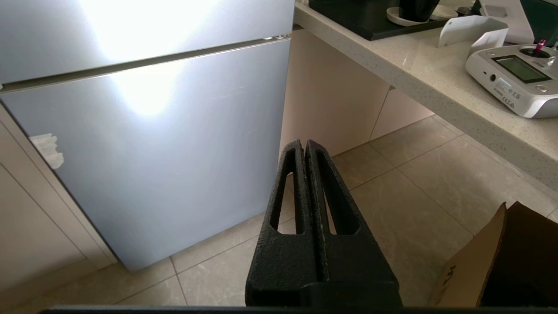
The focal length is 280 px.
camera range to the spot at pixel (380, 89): 1.30 m
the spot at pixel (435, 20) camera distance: 0.72 m
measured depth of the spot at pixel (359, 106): 1.29 m
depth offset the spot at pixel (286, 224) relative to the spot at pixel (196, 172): 0.35 m
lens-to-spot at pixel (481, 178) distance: 1.60 m
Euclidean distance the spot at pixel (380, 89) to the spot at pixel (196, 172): 0.91 m
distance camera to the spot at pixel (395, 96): 1.41 m
